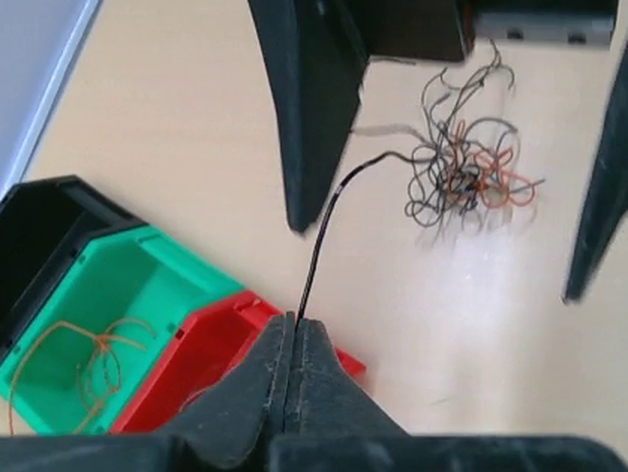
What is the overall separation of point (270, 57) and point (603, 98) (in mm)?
386

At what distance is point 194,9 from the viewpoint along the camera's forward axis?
2.196 ft

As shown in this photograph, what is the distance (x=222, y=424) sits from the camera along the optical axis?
3.15 inches

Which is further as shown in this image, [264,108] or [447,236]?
[264,108]

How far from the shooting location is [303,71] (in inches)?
7.21

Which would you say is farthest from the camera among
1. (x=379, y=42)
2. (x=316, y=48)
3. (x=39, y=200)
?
(x=39, y=200)

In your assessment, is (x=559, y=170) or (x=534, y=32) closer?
(x=534, y=32)

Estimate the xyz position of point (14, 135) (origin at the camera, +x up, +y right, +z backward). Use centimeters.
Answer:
(11.4, -34.2, -67.4)

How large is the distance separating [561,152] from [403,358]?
207mm

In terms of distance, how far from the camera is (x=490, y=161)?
1.588 feet

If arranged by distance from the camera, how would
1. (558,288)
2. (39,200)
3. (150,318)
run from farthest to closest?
(39,200)
(150,318)
(558,288)

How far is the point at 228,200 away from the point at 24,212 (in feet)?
0.63

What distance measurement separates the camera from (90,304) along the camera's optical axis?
0.50 metres

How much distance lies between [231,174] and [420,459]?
0.54 metres

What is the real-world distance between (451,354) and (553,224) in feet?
0.42

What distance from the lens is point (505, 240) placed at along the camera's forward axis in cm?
45.4

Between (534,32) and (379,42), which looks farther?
(379,42)

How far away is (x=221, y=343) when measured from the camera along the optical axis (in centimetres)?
45.8

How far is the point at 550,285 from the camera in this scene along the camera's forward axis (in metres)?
0.43

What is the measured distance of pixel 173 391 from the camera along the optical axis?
43.4cm

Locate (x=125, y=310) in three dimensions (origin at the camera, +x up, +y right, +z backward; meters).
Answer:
(-0.068, -0.172, -0.533)

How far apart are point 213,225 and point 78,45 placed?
0.34m

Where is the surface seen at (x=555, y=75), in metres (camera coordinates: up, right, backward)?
(0.135, 0.204, -0.496)
